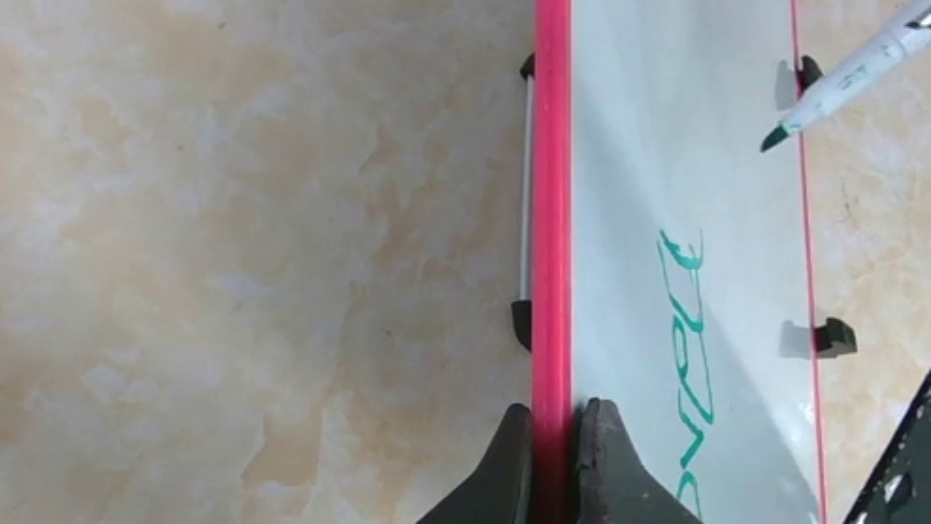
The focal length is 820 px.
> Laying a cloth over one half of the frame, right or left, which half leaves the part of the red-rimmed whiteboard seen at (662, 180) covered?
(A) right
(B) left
(A)
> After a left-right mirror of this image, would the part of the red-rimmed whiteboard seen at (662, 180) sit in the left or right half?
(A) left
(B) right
(A)
